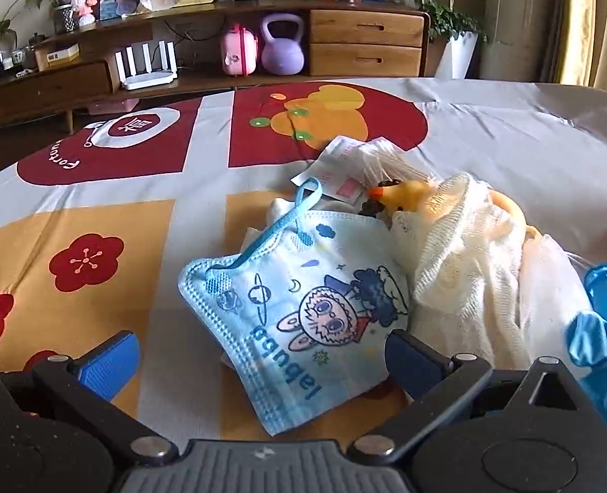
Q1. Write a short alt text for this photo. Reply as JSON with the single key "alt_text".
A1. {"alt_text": "A gripper reaches towards a cartoon-printed face mask and a bunched-up cloth on a table with a patterned covering, with a wooden cabinet behind."}

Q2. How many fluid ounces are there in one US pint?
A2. There are 16 US fluid ounces in one US pint.

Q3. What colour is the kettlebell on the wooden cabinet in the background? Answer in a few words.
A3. Light purple

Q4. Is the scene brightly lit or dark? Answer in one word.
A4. Bright

Q5. What's the distance from my viewpoint to the blue cartoon face mask at pixel [307, 306]?
A5. roughly 16.6 cm

